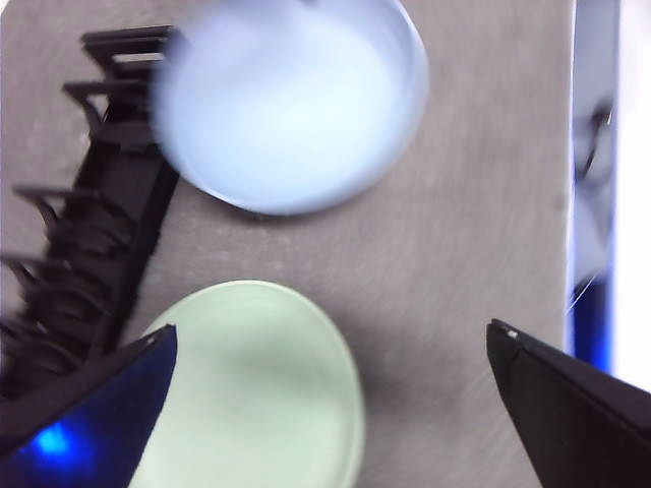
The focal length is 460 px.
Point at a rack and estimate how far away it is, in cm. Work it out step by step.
Pixel: (86, 224)
Edges: (15, 188), (157, 236)
Size in the image = √((157 − 15)² + (236 − 188)²) = 150 px
Real size ≈ 13.2 cm
Depth = focal length × real size ÷ size in the image = 460 × 13.2 ÷ 150 = 40.5 cm
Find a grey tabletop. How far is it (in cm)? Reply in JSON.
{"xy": [468, 204], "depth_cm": 35.3}
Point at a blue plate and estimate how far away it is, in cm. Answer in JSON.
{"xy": [290, 101], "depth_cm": 43.6}
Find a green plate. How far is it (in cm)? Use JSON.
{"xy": [253, 392], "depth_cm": 35.7}
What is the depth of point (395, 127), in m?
0.396
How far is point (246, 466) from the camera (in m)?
0.339
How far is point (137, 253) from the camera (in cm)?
42.3
